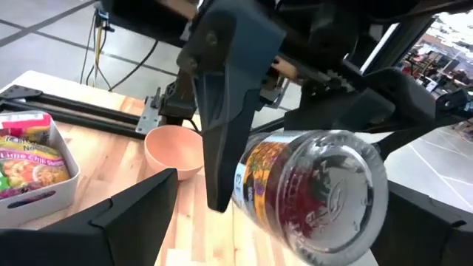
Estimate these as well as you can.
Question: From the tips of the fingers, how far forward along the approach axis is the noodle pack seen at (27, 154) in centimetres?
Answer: 24.2 cm

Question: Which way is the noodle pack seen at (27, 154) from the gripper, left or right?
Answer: left

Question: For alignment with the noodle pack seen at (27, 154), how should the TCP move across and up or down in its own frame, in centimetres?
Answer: 34.3 cm to the left, then 10.1 cm down

